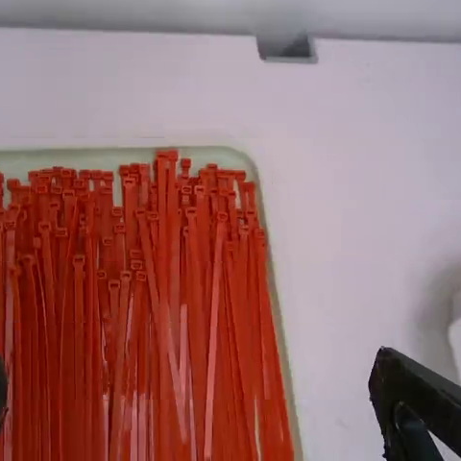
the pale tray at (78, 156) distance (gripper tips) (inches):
10.1
